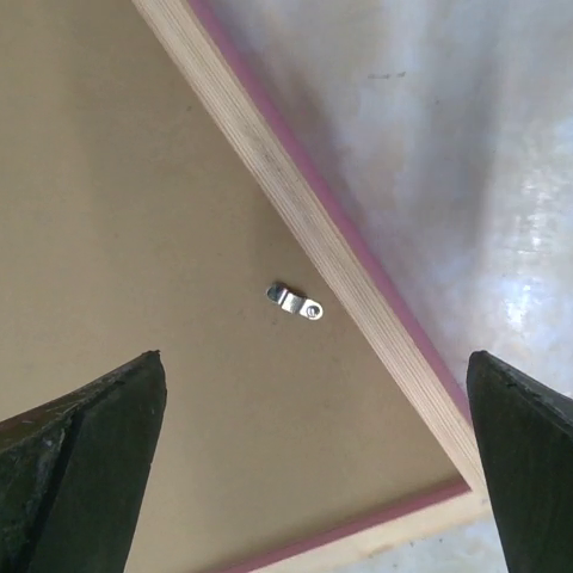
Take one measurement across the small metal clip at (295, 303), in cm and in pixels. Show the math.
Actual span ≈ 2.4 cm
Endpoints: (269, 289), (320, 317)
Apparent span = √((320 − 269)² + (317 − 289)²) = 58 px
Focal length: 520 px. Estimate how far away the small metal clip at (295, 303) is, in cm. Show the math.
Depth = focal length × actual span ÷ apparent span = 520 × 2.4 ÷ 58 = 21.5 cm
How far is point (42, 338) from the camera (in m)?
0.243
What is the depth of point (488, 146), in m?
0.183
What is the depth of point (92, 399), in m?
0.102
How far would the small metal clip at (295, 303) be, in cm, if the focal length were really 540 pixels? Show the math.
Depth = focal length × actual span ÷ apparent span = 540 × 2.4 ÷ 58 = 22.3 cm
